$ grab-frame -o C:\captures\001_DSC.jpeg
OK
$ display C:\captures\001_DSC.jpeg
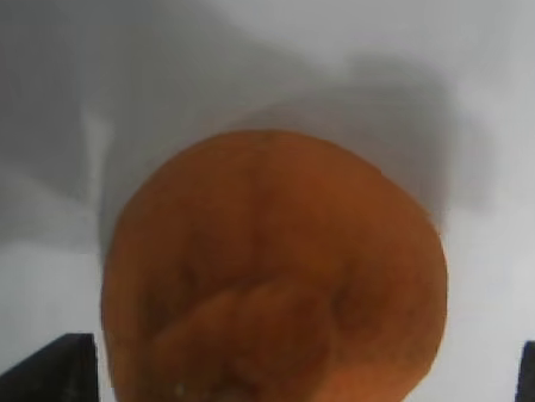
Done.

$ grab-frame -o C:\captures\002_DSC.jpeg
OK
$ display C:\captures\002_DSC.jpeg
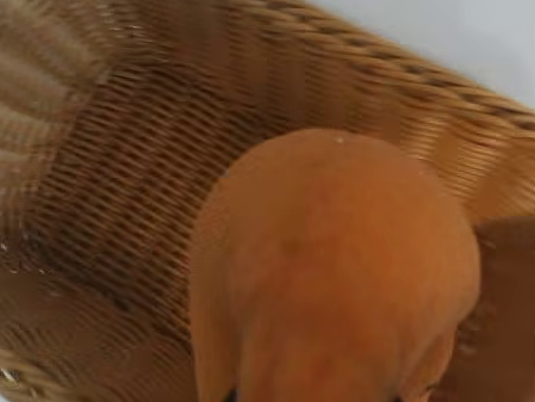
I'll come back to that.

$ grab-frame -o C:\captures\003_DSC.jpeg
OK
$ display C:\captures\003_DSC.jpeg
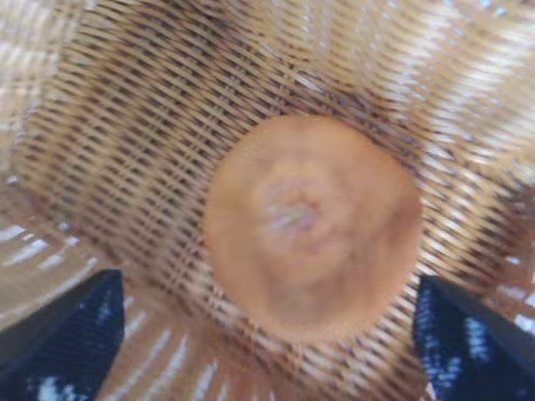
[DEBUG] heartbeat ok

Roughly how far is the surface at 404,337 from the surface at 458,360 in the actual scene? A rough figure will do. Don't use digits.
Ten centimetres
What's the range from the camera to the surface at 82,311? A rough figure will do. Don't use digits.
Ten centimetres
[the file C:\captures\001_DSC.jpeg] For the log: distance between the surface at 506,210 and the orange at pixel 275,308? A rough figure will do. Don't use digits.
Eight centimetres
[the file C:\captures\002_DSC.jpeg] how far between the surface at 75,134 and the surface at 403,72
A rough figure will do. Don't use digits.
Nineteen centimetres
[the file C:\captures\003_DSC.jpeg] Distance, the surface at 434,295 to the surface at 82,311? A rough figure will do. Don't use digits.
Eight centimetres
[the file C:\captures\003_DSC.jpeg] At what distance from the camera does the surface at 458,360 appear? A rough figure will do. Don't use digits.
Ten centimetres
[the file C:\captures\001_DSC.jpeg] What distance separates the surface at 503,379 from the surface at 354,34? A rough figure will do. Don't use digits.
Eleven centimetres
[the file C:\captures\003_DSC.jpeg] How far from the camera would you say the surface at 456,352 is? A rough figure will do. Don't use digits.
Ten centimetres
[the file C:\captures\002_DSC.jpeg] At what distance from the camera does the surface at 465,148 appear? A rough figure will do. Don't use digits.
Twenty-five centimetres
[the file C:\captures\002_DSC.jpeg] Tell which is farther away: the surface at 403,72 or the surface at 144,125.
The surface at 144,125
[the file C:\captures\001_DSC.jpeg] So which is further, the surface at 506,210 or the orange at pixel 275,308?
The surface at 506,210
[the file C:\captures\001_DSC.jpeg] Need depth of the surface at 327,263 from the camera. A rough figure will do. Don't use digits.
Twelve centimetres
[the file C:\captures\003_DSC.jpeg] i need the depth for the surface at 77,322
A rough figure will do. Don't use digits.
Nine centimetres
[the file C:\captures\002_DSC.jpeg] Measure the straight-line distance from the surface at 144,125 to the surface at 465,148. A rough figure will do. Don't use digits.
Seventeen centimetres
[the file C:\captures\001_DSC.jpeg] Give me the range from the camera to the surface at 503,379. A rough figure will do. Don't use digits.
Seventeen centimetres
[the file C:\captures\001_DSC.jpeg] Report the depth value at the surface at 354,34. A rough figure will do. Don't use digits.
Fourteen centimetres
